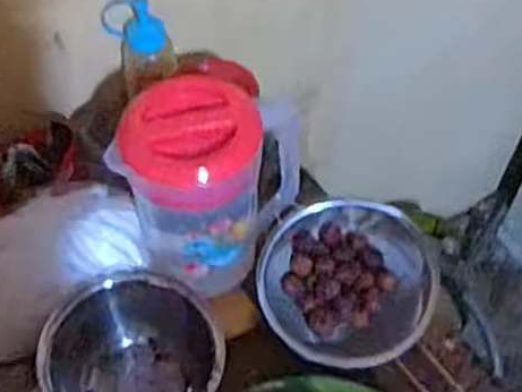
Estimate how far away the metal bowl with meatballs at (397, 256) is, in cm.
75.7
